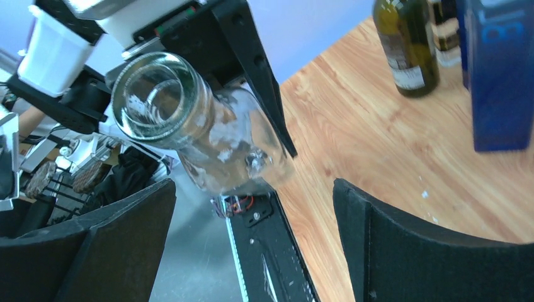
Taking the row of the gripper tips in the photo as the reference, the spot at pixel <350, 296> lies below it.
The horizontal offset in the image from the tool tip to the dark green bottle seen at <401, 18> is 20 centimeters right.
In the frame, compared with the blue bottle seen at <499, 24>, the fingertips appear lower.
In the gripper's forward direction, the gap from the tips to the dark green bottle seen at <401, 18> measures 31 centimeters.
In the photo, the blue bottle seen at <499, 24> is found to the right of the gripper.
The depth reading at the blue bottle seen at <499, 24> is 24 centimeters.
